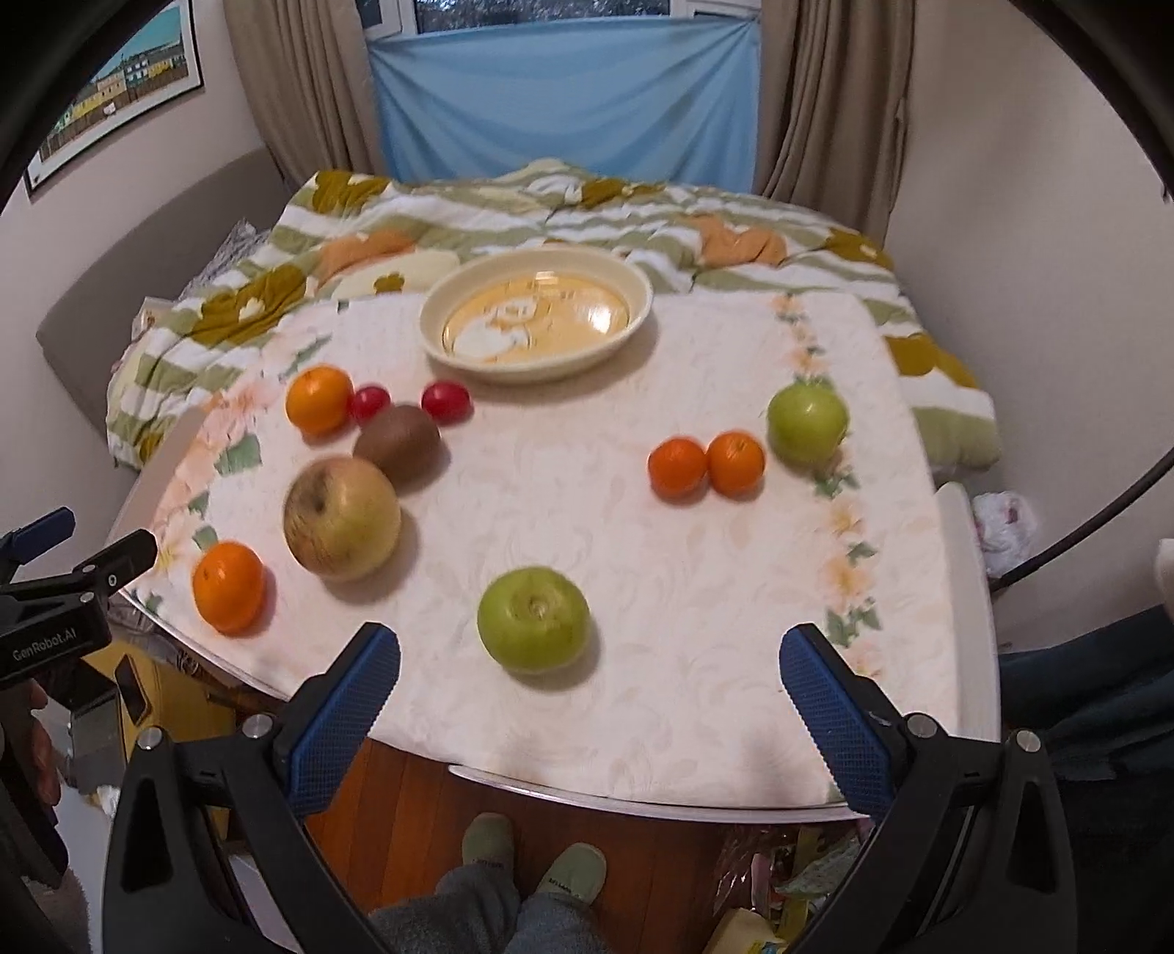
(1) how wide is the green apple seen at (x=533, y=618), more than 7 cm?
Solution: Nope.
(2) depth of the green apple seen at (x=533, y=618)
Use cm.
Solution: Roughly 18.5 cm.
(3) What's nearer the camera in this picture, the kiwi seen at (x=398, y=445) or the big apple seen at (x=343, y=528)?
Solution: The big apple.
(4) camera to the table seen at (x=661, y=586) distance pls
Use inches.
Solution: Roughly 9.3 in.
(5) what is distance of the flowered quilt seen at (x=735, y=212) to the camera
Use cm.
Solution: Roughly 93.5 cm.
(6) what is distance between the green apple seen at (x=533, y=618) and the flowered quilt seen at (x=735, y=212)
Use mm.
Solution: Roughly 1157 mm.
